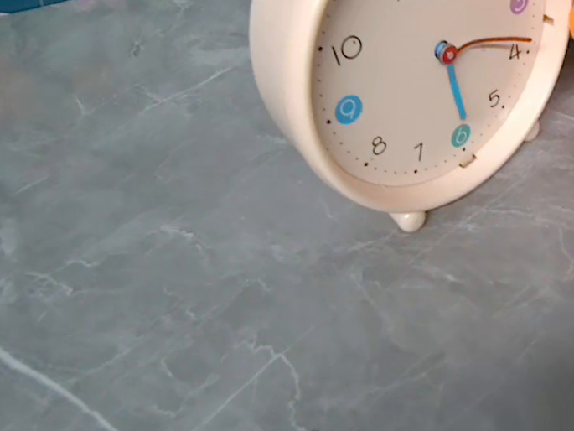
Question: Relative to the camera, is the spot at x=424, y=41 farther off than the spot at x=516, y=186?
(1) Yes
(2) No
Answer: 2

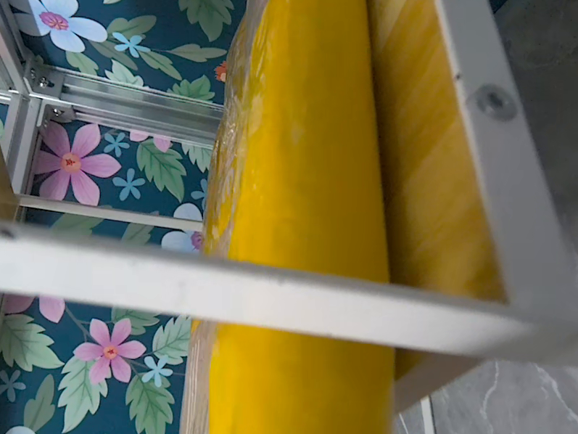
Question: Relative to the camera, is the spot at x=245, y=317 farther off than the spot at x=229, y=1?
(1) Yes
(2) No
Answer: 2

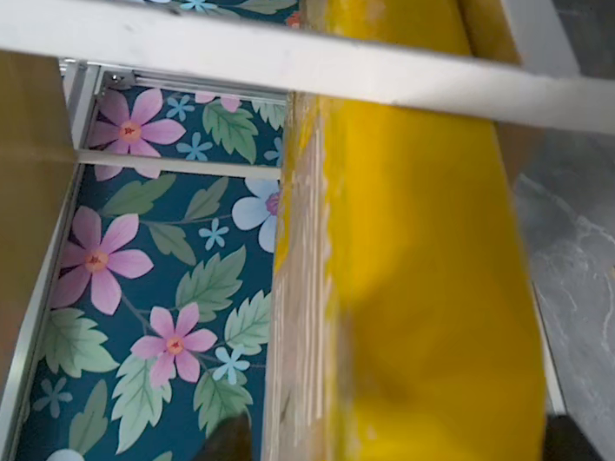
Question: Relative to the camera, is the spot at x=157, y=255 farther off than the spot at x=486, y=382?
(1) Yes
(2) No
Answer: 1

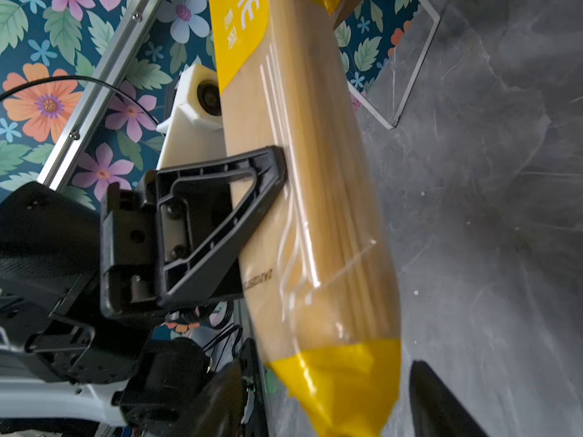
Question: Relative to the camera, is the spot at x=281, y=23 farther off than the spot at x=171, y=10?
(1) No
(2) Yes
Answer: 1

